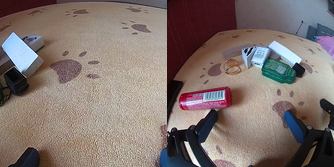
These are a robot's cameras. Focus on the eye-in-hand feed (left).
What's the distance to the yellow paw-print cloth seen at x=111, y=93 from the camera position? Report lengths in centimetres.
14.5 centimetres.
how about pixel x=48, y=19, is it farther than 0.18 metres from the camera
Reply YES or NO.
YES.
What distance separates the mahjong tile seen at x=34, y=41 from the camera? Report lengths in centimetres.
20.9 centimetres.
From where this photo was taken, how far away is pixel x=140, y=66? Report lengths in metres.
0.174 metres.
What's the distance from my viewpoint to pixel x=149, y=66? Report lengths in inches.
6.8 inches.
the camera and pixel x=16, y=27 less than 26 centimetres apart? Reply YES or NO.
NO.
